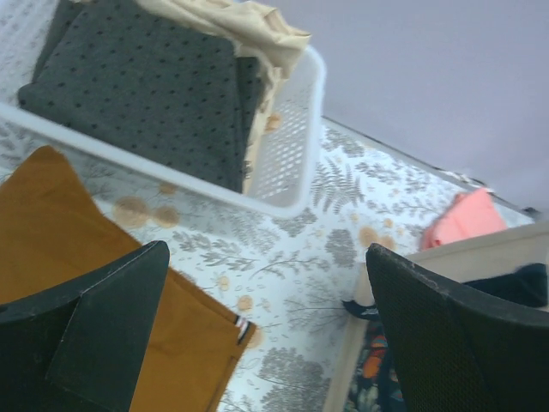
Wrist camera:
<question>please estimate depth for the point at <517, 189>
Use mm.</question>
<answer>It's about 760 millimetres away.</answer>
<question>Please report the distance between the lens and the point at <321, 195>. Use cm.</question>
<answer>It's about 52.7 centimetres away.</answer>
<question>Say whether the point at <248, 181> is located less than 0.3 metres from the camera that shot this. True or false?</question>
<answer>false</answer>
